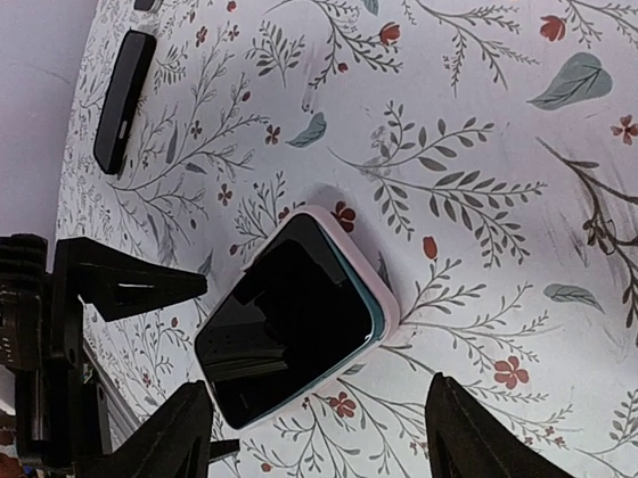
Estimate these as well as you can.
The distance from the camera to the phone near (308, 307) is 176 mm.
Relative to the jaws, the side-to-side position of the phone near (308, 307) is 3 mm left.
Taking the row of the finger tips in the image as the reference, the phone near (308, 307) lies above it.
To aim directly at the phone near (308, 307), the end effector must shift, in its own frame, down.
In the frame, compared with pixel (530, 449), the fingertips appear higher.
